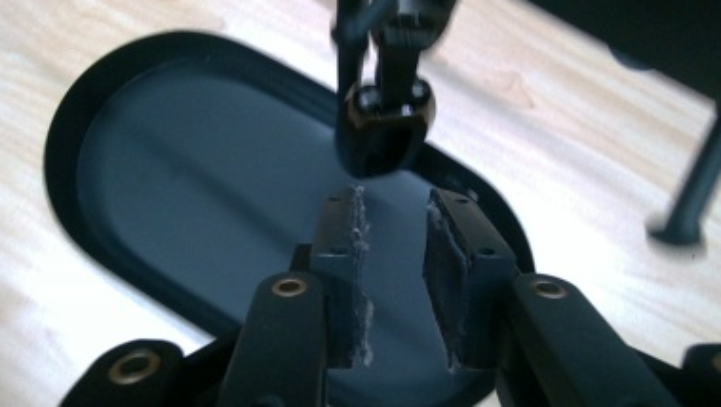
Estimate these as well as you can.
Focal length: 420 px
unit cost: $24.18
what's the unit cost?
The unit cost is $24.18.
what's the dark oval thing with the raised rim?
a black tray
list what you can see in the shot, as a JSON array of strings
["black oval tray", "black gripper jaws", "dark glossy object at top centre", "black rod-like part at right", "light wood-grain surface"]
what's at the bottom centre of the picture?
It's a black two-jaw gripper with worn, frayed pads on its inner faces.
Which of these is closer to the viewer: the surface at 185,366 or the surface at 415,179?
the surface at 185,366
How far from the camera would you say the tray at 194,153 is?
26.4cm
